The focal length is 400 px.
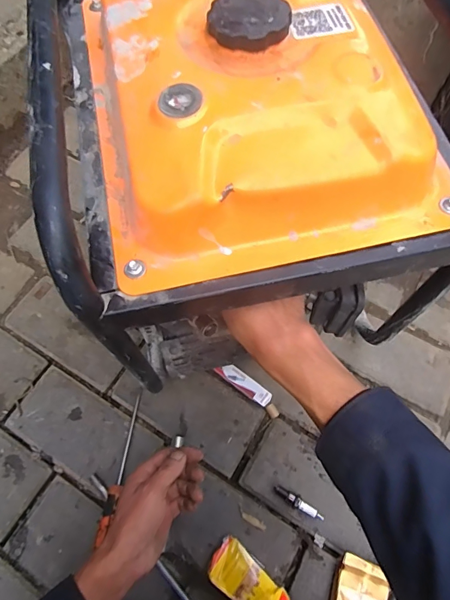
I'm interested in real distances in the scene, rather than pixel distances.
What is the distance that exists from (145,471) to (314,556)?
0.294 meters

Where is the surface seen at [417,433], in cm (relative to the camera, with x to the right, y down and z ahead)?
(13.6, 9.4, 28.0)

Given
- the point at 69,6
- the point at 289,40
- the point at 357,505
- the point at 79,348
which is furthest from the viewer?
the point at 79,348

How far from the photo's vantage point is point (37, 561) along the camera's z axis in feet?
1.880

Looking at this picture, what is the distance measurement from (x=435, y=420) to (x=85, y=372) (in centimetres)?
59.1

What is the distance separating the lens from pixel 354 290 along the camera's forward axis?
44.3 centimetres

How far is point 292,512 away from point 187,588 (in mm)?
180

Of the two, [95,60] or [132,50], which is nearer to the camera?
[132,50]

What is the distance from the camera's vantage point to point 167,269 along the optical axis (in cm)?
32.1

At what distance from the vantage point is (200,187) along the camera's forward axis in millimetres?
292

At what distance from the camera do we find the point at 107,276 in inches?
12.67

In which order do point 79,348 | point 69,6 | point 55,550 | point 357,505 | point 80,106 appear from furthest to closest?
1. point 79,348
2. point 55,550
3. point 69,6
4. point 80,106
5. point 357,505

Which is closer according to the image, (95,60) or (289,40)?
(289,40)

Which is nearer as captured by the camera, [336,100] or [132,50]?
[336,100]

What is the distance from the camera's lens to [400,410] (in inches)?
11.59

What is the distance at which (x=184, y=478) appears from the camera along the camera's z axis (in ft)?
1.646

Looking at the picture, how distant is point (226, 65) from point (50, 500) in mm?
629

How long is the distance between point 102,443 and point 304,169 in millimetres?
535

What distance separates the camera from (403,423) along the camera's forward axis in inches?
11.24

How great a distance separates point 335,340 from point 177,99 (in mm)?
505

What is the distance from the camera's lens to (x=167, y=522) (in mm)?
474

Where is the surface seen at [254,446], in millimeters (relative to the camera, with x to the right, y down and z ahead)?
(46, 232, 629)

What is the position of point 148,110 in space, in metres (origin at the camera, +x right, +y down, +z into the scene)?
(-0.061, -0.151, 0.315)
